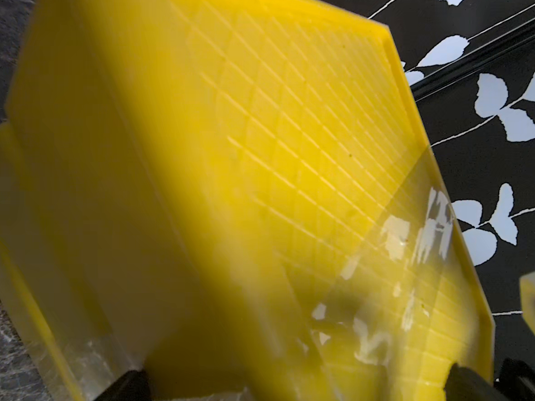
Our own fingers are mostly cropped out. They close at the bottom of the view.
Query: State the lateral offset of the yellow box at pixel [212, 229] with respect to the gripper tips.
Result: Left 1.7 cm
